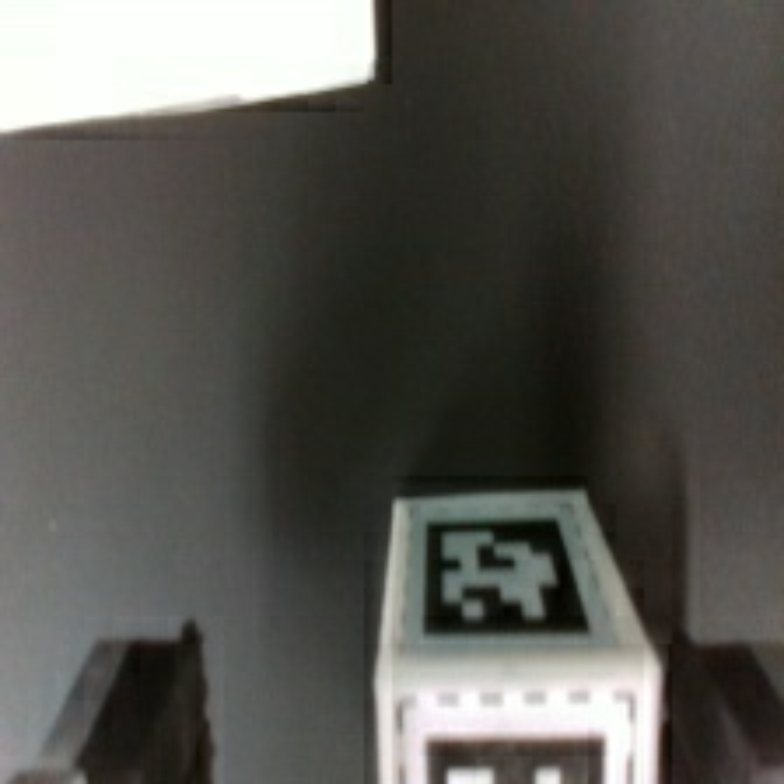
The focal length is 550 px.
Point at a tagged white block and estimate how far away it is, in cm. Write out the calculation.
Location: (512, 645)
Edge pixels: (383, 637), (645, 637)
Size in the image = 645 − 383 = 262 px
Actual size ≈ 3.0 cm
Depth = focal length × actual size / size in the image = 550 × 3.0 / 262 = 6.3 cm
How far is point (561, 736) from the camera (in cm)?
6.2
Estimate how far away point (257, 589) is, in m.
0.094
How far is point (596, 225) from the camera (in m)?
0.083
